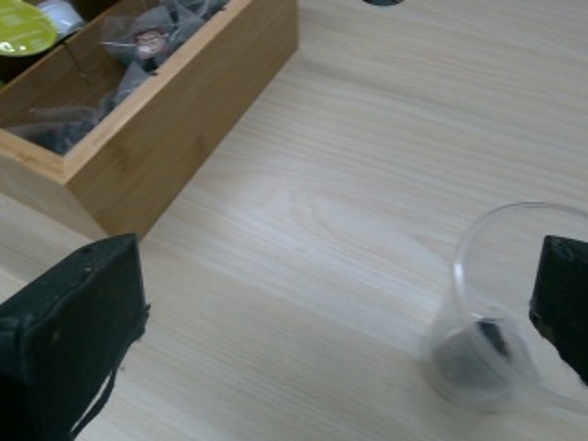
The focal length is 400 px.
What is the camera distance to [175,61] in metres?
0.226

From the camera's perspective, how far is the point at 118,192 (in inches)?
8.52

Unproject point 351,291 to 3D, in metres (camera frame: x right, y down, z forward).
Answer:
(0.033, 0.040, 0.228)

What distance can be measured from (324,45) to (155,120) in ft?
0.637

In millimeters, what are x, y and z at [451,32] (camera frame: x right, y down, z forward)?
(142, -170, 355)

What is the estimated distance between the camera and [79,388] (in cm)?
6.4

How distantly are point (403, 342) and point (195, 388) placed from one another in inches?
4.34

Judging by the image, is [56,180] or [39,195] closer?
[56,180]

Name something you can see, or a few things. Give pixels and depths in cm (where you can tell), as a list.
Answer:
- clear plastic cup [500,322]
- bamboo tea box [151,138]: 22.4 cm

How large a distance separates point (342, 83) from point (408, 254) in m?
0.159

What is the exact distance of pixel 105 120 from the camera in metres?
0.202

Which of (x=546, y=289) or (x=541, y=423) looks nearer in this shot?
(x=546, y=289)

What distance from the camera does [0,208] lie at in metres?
0.269

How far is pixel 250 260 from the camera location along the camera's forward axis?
24.1cm

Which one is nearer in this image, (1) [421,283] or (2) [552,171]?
(1) [421,283]

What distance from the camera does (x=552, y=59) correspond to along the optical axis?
330 mm

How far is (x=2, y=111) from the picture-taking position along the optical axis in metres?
0.223

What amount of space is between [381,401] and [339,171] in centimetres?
14.6
